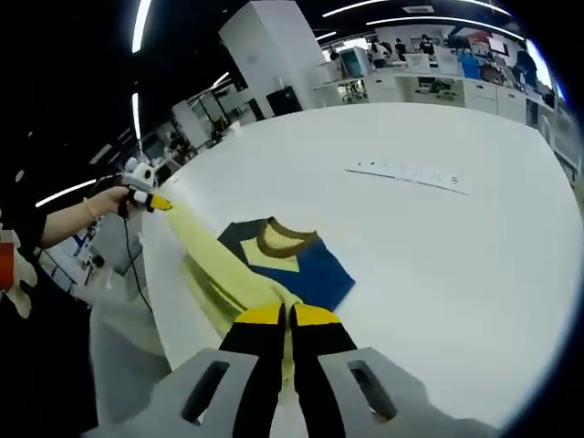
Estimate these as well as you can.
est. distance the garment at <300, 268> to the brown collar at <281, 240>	7.9 centimeters
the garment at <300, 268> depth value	28.8 centimeters
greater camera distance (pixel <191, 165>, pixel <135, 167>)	pixel <191, 165>
